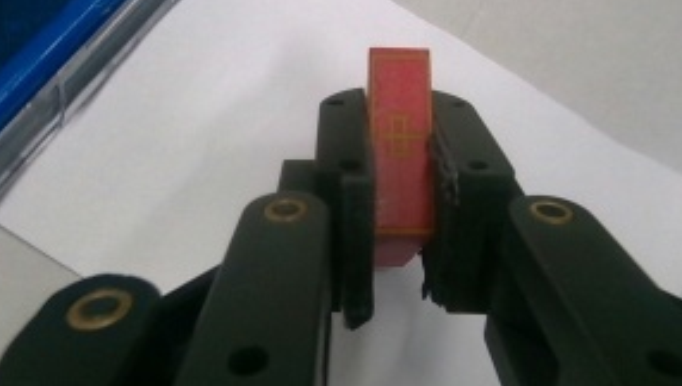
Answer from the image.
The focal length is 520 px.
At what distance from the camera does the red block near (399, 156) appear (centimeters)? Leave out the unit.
10.0
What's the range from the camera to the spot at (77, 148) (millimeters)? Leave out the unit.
117
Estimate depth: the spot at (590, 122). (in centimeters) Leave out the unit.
14.1
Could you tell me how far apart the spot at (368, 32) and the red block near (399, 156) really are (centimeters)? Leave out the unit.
5.2
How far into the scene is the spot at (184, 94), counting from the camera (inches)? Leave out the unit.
4.9
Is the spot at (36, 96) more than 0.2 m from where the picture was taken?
No.
